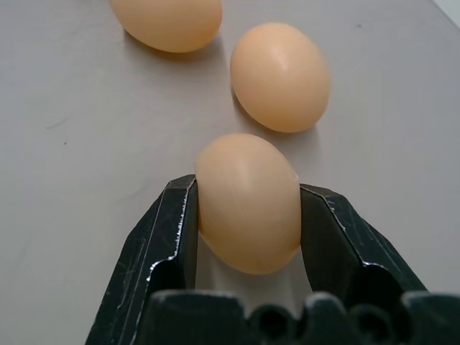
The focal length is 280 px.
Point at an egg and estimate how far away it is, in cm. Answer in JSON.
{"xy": [278, 68], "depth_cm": 10.1}
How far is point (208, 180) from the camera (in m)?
0.088
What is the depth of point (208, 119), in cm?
12.4
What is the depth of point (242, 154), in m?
0.091
